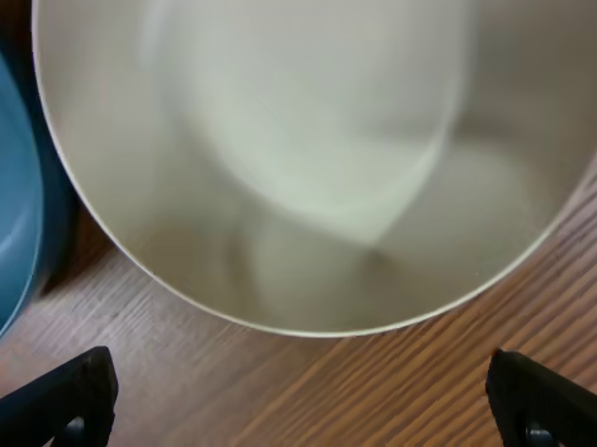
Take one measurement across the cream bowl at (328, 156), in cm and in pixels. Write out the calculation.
True size ~ 19.2 cm
Opposite edges: (65, 163), (590, 163)
Size in pixels = 590 - 65 = 525 px
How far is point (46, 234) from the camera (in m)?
0.19
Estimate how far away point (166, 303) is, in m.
0.22
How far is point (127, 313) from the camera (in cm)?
22.1
